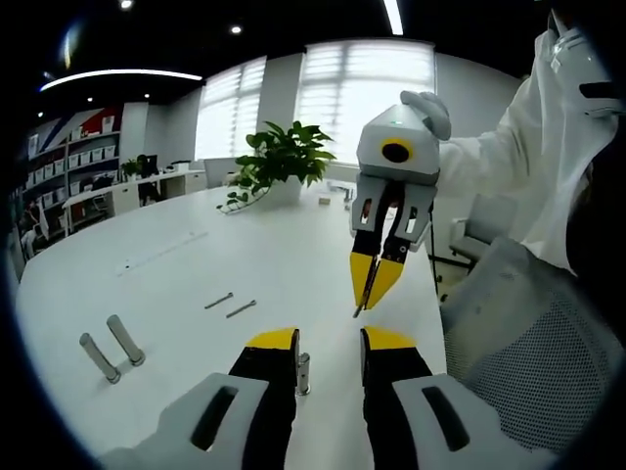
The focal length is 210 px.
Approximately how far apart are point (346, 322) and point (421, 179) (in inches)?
8.10

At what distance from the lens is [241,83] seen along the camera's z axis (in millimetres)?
2590

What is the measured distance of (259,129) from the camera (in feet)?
8.671

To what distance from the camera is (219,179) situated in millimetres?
1478

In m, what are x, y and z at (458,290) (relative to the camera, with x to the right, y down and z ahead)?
(0.223, 0.086, 0.292)

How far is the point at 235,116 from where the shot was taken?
2.820 metres

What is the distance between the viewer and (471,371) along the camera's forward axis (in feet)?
0.576

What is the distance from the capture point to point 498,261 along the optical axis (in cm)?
22.3

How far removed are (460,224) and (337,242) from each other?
1701mm

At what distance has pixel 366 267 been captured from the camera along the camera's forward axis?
17.4 centimetres

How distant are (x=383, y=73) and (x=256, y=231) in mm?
2548

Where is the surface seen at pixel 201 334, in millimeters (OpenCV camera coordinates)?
(-159, 121, 209)

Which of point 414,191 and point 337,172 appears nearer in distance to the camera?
point 414,191

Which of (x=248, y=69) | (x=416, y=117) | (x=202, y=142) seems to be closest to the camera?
(x=416, y=117)

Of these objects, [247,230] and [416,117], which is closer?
[416,117]

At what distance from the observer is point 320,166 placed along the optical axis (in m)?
0.903

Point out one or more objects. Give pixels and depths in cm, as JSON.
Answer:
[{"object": "potted plant", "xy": [284, 157], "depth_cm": 74.1}]

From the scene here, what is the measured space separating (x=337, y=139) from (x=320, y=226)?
6.864 feet
